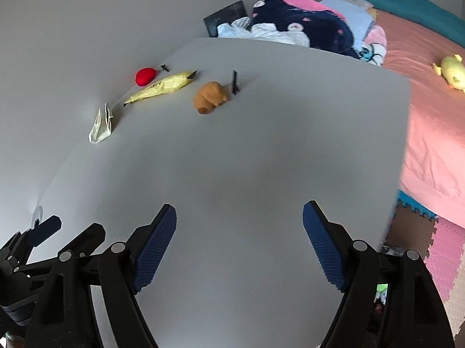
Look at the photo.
1. Please report the distance between the lens and the crumpled white tissue near (101,128). Answer in centimetres.
31.2 cm
2. What gripper opening do I need for the small brown plush near (210,96)? Answer in centimetres.
4.9 cm
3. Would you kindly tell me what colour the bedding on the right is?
Pink or salmon
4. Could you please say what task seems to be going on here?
A gripper seems to be getting ready to pick up or tidy small items on a table.
5. Depth comparison between the red toy near (144,76) and the grey desk near (239,169): which is farther?
the red toy
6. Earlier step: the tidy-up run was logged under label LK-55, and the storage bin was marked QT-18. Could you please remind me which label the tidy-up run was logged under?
The tidy-up run was logged under label LK-55.
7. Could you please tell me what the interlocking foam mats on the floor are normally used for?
Cushioning the floor
